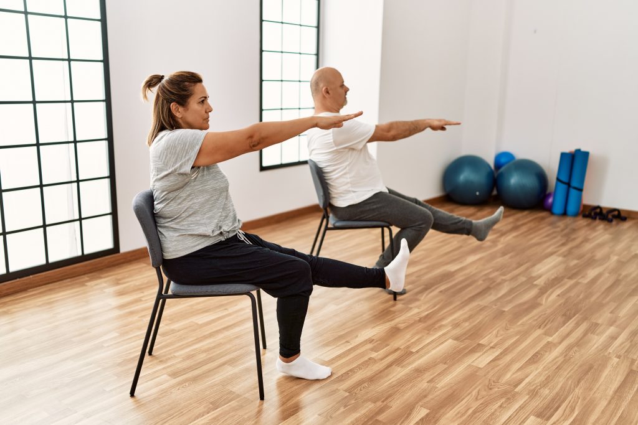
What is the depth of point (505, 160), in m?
5.977
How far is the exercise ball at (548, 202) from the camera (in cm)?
562.1
